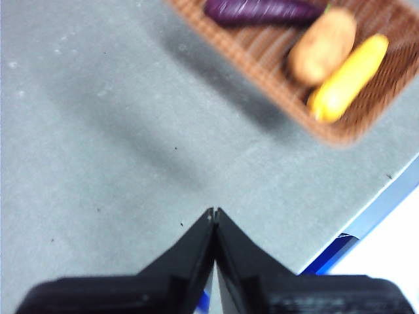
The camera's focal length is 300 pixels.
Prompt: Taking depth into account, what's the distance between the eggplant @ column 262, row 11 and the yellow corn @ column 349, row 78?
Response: 14.7 centimeters

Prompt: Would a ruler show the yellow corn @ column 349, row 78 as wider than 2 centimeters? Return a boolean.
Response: True

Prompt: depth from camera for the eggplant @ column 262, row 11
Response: 40.1 centimeters

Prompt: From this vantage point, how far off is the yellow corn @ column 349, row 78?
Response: 35.6 centimeters

